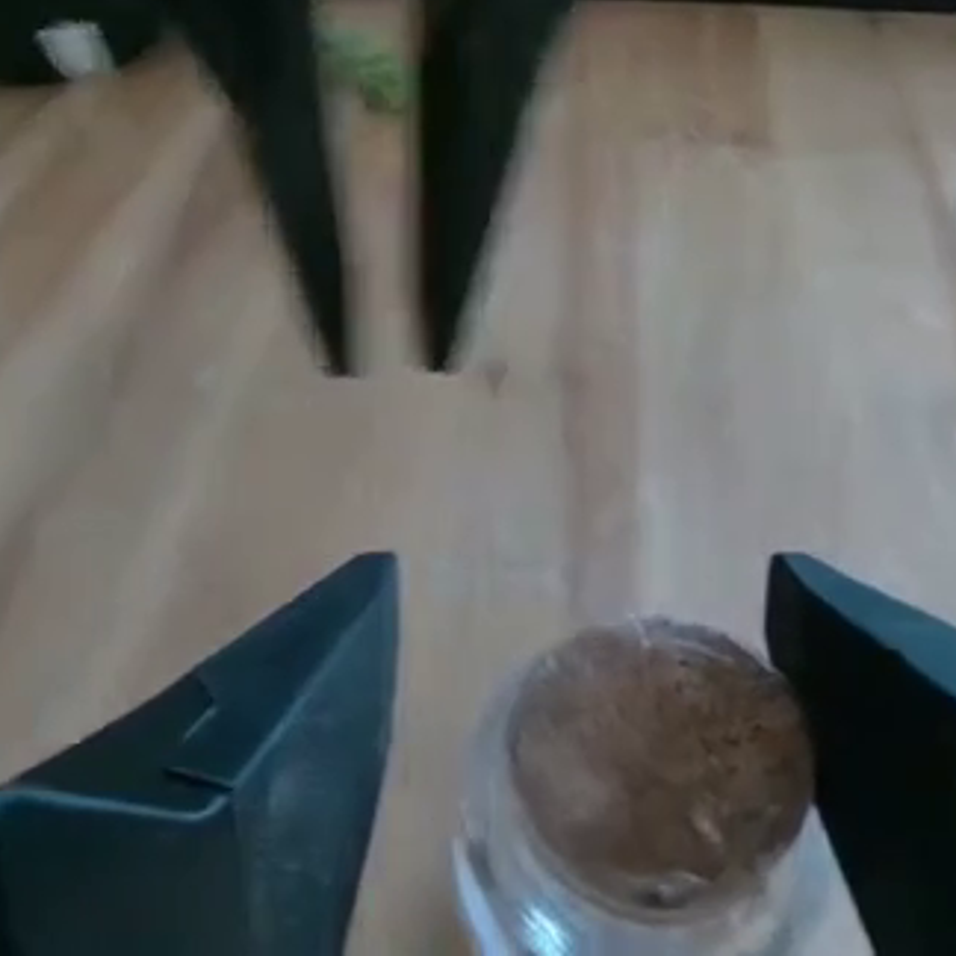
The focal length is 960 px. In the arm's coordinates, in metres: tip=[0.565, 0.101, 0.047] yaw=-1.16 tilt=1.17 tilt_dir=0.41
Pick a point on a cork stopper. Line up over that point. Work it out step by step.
Cork stopper: at (662, 762)
Spot straight below the gripper: (562, 816)
Offset right in the image ≈ 0.006 m
Offset up in the image ≈ -0.020 m (as if seen from straight overhead; perspective puts the point's pixel above the landing spot)
Image right, in the arm's axes = (cos(yaw), sin(yaw)) = (cos(-1.16), sin(-1.16)) = (0.399, -0.917)
Image up, in the arm's axes = (-sin(yaw), cos(yaw)) = (0.917, 0.399)
Move = offset right * image right + offset up * image up = 0.006 * (0.399, -0.917) + (-0.020) * (0.917, 0.399) = (-0.016, -0.013) m
Goal = tip + move = (0.565, 0.101) + (-0.016, -0.013) = (0.549, 0.088) m
Length of the move = sqrt((-0.016)^2 + (-0.013)^2) = 0.021 m
Lined up before the move (within 0.02 m)? 0.021 >= 0.02, so no
